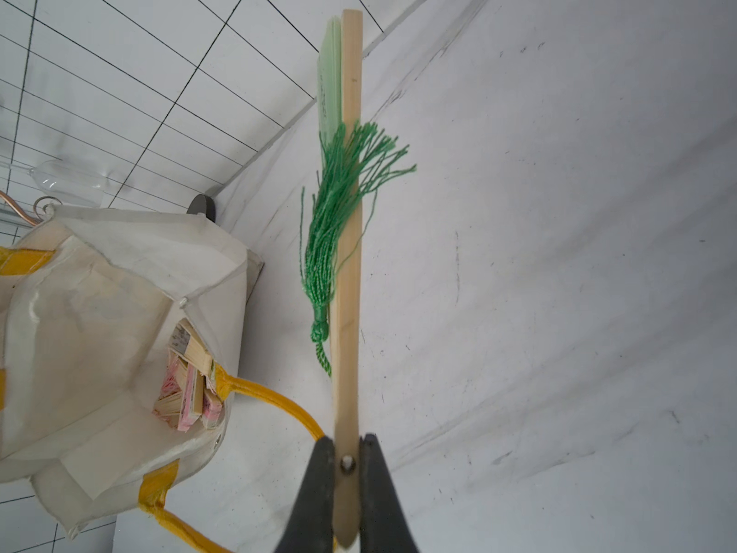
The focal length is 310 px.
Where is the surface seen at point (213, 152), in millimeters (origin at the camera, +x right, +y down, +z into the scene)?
(-278, -206, 535)

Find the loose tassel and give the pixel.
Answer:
(337, 225)

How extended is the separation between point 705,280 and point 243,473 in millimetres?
461

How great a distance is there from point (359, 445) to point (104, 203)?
80.4cm

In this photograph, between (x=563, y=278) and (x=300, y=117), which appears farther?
(x=300, y=117)

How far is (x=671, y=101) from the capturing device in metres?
0.203

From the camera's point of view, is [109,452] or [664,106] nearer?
[664,106]

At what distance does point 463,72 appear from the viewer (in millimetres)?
306

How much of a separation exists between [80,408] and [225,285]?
0.790 ft

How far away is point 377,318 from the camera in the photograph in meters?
0.306

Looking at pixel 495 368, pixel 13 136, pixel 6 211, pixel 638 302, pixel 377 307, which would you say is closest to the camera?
pixel 638 302

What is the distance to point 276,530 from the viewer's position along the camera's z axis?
1.086 ft

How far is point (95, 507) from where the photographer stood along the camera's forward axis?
12.13 inches

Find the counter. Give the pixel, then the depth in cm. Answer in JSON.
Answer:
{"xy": [587, 286], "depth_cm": 20.9}

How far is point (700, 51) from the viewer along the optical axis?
0.200m

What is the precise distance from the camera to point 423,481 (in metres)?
0.247

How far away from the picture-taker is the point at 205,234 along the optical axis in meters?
0.395

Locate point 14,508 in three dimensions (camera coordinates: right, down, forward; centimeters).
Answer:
(-69.9, 42.8, 56.3)

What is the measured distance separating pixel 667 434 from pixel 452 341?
0.125 m

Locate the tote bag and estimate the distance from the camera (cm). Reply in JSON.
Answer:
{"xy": [75, 335], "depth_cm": 36.1}
